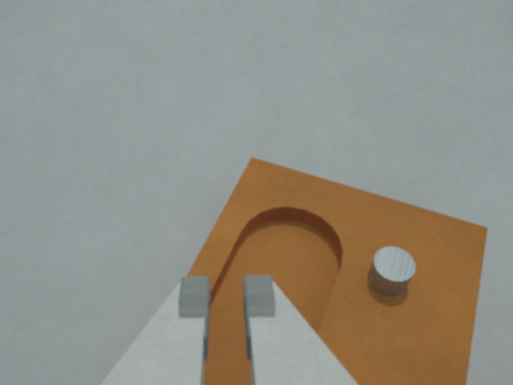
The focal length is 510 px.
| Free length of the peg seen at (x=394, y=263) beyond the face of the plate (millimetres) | 12 |
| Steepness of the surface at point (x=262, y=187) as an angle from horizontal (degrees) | 0 |
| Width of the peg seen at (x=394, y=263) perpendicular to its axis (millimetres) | 15 |
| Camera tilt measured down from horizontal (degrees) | 51 |
